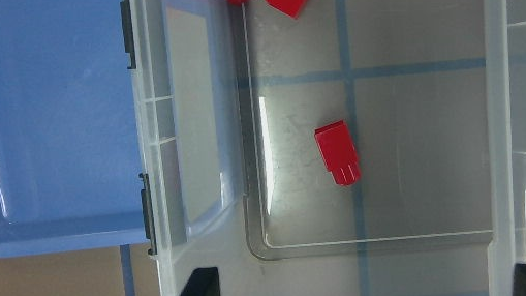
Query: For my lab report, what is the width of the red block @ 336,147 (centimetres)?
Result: 3.1 centimetres
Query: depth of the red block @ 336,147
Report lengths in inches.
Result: 17.2 inches
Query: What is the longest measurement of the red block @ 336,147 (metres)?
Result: 0.057 metres
